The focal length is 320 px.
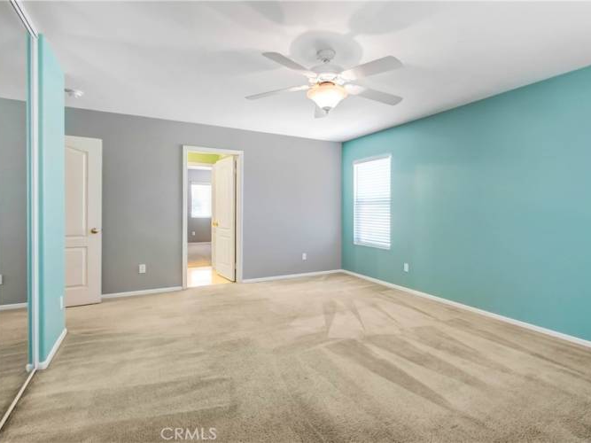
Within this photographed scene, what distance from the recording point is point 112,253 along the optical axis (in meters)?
4.63

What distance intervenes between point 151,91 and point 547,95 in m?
4.17

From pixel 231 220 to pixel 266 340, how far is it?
9.45 ft

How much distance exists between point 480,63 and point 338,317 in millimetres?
2898

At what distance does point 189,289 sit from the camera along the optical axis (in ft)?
16.7

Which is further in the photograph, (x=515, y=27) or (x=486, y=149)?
(x=486, y=149)

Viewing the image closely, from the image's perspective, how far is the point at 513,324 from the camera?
3.37 m

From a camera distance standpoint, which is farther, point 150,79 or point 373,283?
point 373,283

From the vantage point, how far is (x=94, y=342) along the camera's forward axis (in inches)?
122

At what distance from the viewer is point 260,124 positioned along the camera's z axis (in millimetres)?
5078

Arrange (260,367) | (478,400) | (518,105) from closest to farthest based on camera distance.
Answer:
(478,400), (260,367), (518,105)

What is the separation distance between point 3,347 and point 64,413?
0.52 meters

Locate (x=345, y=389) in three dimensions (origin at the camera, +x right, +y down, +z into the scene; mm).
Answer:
(343, 1146, 2198)

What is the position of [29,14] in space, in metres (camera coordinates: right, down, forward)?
(-1.79, -1.40, 2.32)

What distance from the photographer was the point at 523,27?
224cm

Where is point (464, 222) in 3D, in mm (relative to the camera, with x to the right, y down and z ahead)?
(2140, 16, 3966)

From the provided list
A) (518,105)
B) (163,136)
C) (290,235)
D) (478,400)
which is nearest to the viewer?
(478,400)

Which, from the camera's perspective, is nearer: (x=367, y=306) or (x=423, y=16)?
(x=423, y=16)

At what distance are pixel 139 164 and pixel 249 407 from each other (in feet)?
12.7

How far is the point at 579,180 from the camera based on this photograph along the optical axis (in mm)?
2865

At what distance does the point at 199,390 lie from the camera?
226 centimetres

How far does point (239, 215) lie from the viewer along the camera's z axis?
5.46 metres

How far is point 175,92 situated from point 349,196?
3.52m
